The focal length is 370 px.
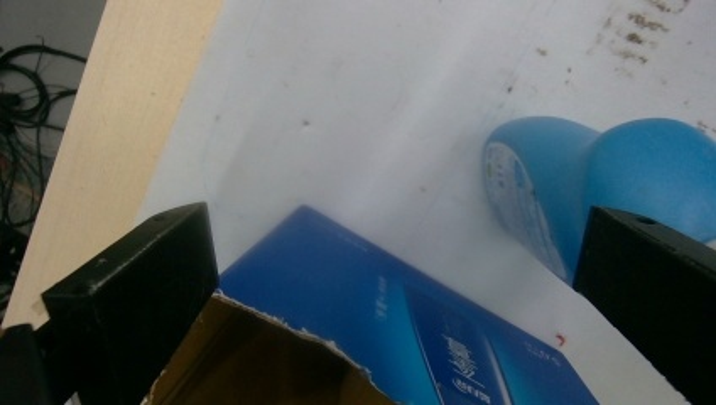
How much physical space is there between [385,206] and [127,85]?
23.5 centimetres

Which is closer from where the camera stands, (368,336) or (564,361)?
(368,336)

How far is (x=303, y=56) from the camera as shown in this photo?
0.877ft

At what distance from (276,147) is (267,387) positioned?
0.555 ft

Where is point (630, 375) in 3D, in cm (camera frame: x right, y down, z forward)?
(22.7, 14.4, 30.3)

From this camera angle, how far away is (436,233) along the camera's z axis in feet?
0.945

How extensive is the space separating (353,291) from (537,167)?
0.111 m

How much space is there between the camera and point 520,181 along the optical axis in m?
0.193

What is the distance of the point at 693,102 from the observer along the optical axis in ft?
0.834

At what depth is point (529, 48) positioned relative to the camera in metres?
0.255

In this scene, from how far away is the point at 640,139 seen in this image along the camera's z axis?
0.125 m

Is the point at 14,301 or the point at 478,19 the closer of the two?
the point at 478,19

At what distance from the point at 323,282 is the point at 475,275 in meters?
0.156

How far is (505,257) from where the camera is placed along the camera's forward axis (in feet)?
0.946

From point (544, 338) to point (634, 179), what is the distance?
223mm

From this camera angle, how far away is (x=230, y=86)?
276 mm

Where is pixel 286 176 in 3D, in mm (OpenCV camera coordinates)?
(-56, -21, 288)

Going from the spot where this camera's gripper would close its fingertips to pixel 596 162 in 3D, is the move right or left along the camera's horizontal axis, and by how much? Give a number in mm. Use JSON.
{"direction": "right", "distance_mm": 76}

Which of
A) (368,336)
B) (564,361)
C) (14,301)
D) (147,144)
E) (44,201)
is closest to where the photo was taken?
(368,336)

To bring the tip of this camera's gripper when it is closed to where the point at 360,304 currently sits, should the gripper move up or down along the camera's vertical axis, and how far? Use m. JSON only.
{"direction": "down", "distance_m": 0.044}

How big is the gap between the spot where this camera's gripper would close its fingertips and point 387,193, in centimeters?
17.2

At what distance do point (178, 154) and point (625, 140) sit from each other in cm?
28.8

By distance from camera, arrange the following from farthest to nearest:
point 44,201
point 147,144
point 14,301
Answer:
point 14,301
point 44,201
point 147,144

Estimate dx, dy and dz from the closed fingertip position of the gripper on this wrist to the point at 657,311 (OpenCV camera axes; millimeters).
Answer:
(48, 13, -44)

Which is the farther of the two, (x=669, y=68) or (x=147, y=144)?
(x=147, y=144)

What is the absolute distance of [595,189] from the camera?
5.11 inches

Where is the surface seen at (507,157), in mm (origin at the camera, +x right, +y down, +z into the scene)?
(88, -27, 215)
